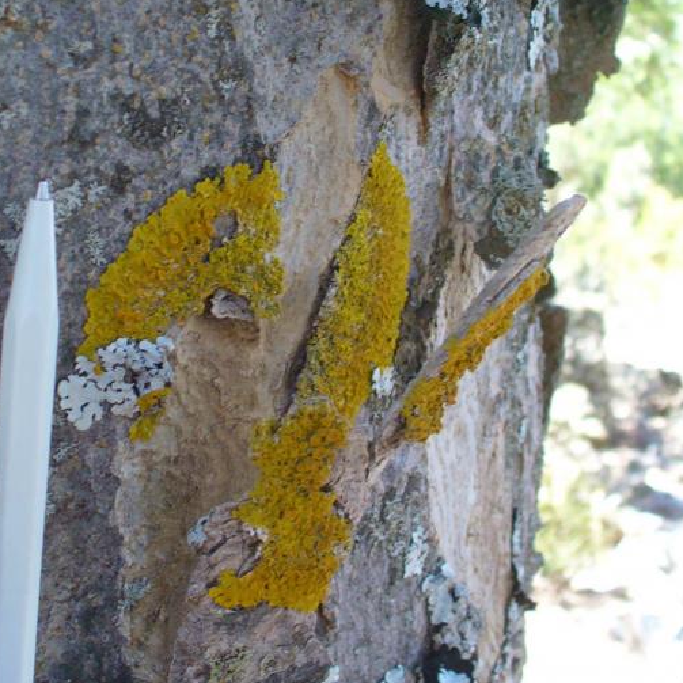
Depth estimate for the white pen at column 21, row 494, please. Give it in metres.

0.297 metres

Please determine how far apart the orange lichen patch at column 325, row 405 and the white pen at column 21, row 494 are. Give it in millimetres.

66 millimetres

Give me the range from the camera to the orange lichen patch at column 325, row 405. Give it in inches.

12.9 inches

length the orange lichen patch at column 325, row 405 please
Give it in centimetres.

9.1 centimetres

